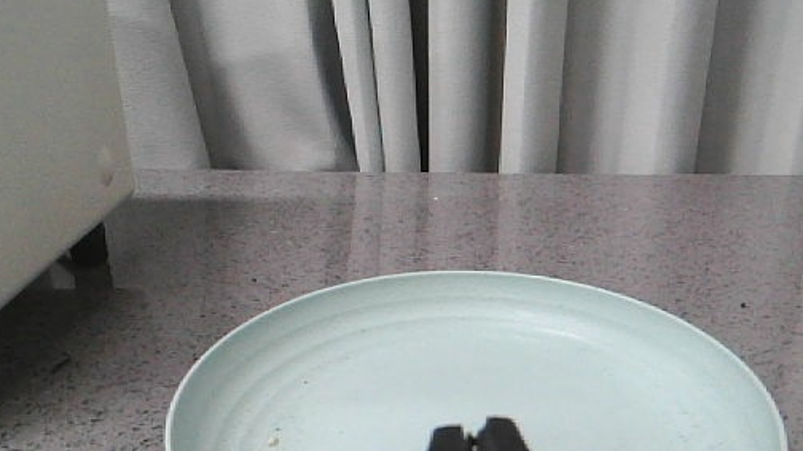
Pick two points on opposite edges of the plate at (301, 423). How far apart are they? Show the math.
Actual size ≈ 19.1 cm
Opposite edges: (166, 444), (784, 434)
Apparent size = √((784 - 166)² + (444 - 434)²) = 618 px
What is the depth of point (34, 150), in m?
0.328
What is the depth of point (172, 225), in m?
0.489
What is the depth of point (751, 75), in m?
0.614
